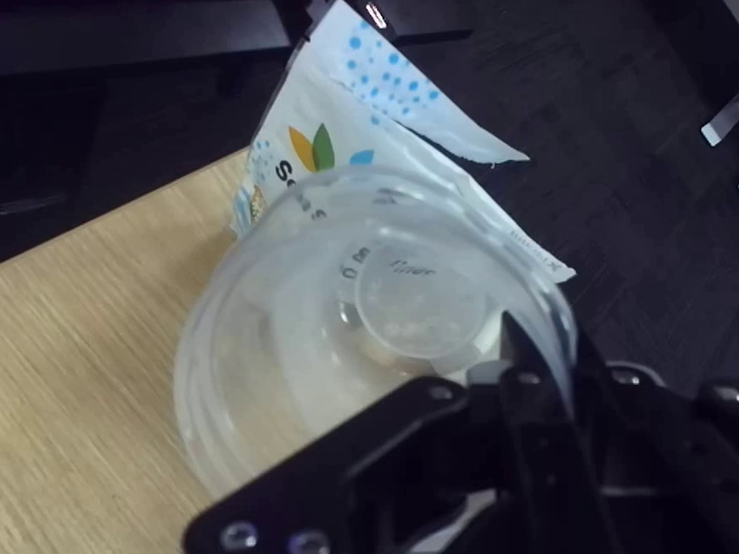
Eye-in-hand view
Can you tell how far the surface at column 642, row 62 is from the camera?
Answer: The depth is 260 cm.
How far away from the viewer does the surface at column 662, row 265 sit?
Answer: Its depth is about 214 cm.
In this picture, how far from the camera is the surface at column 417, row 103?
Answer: Close to 27 cm.
